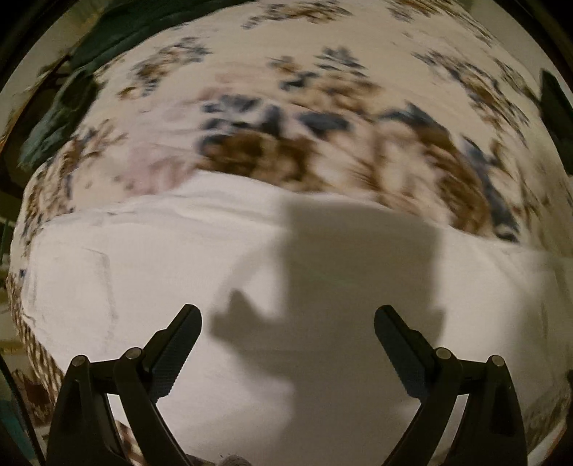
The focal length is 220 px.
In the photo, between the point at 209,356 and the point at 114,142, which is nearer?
the point at 209,356

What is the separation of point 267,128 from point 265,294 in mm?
141

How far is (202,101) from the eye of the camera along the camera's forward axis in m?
0.214

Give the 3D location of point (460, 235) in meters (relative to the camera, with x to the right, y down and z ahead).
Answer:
(0.140, 0.000, 0.142)

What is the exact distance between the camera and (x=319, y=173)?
16.5 centimetres

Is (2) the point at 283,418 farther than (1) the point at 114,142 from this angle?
No

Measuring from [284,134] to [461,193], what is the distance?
0.537ft

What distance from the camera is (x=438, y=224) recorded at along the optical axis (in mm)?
146

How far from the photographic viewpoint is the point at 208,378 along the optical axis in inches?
5.35

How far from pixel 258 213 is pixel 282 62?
20.5 cm

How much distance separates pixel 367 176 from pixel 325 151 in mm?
38

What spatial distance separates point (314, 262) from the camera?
0.494 ft

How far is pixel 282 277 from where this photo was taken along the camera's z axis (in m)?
0.150

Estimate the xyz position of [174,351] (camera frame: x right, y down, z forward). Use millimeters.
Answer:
(-47, 49, 76)

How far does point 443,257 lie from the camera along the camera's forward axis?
13.8 centimetres

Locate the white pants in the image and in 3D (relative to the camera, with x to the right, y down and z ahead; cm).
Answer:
(139, 271), at (-12.7, 3.2, 16.2)

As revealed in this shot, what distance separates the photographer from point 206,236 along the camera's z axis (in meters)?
0.164

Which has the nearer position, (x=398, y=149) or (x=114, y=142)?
(x=398, y=149)

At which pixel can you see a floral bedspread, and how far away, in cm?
(285, 115), 19.0 cm
